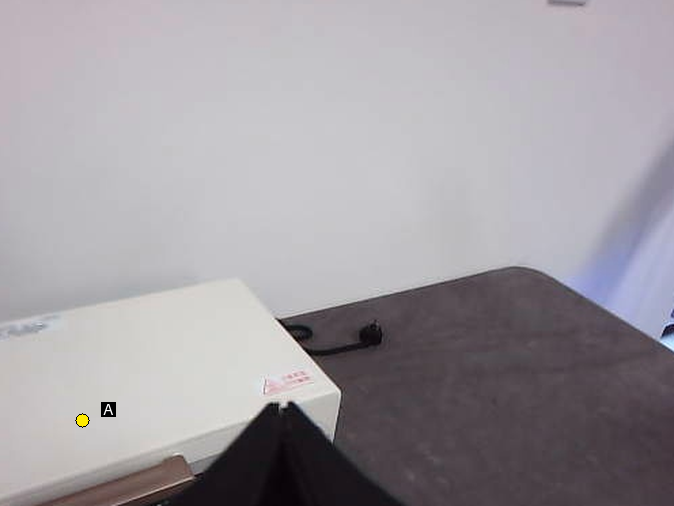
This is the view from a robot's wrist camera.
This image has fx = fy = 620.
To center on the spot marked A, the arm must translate left.
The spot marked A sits 46.7 centimeters from the camera.
